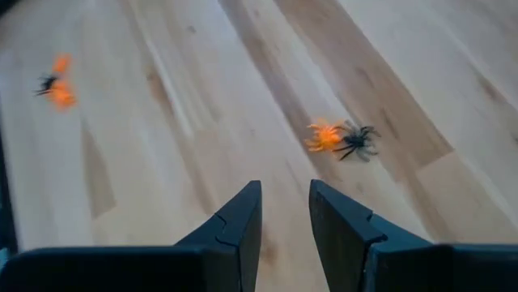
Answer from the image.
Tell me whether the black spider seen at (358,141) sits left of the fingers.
no

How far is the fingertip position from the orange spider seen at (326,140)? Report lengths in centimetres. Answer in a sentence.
The orange spider seen at (326,140) sits 10 cm from the gripper's fingertips.

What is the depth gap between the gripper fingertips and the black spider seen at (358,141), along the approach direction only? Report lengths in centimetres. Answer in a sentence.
The approach-axis offset between the TCP and the black spider seen at (358,141) is 9 cm.

